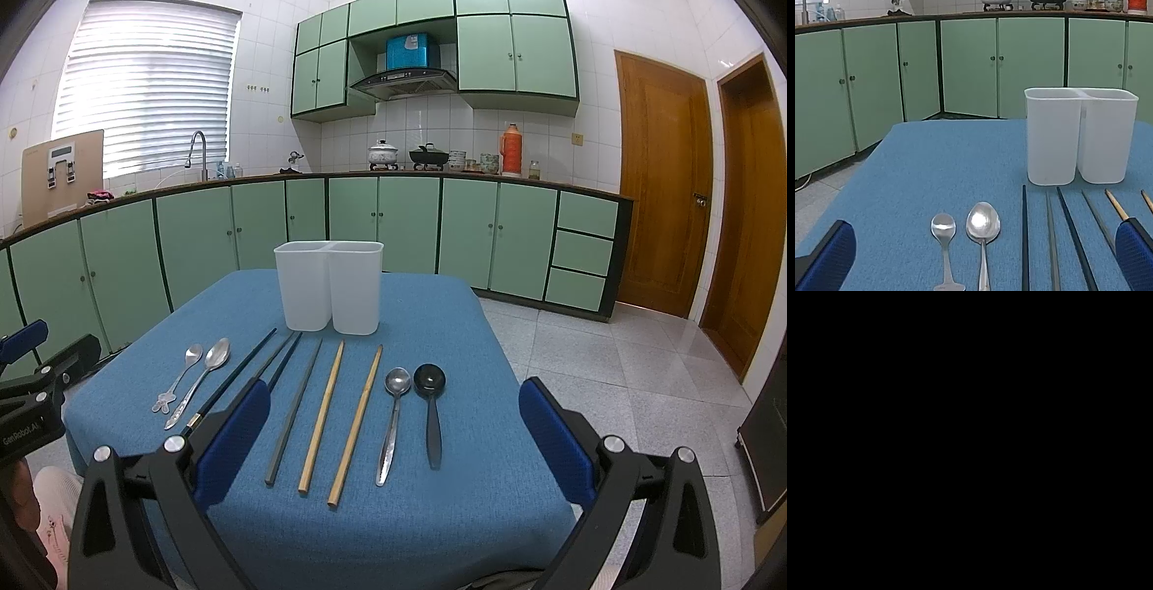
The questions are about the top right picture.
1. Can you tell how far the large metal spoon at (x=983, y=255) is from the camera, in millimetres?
It's about 304 millimetres away.
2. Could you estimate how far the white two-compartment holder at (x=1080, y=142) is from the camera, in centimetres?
I'd say 42.3 centimetres.
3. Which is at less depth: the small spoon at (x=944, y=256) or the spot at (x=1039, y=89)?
Should be the small spoon at (x=944, y=256).
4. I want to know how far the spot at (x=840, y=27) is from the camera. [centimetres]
About 149.0 centimetres.
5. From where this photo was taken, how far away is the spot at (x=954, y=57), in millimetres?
That's 2264 millimetres.
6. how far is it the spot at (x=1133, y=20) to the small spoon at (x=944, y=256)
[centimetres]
approx 178.2 centimetres
